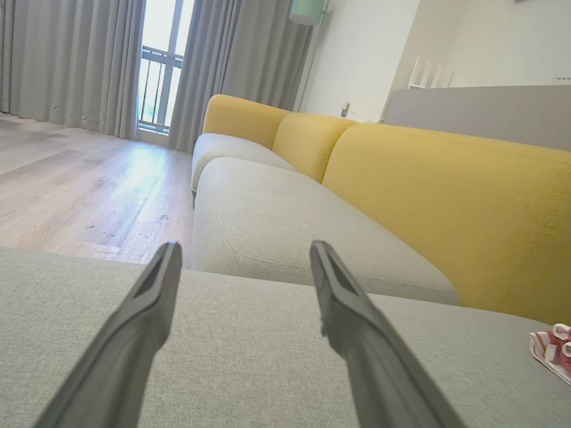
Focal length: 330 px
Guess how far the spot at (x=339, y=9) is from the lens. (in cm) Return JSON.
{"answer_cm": 291.0}
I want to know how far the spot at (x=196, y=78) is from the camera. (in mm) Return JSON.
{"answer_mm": 3335}
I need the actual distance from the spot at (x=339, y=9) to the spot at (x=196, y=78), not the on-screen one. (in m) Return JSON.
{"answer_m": 1.471}
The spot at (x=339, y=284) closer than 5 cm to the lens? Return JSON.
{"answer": false}
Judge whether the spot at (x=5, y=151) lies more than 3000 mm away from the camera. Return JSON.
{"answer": false}
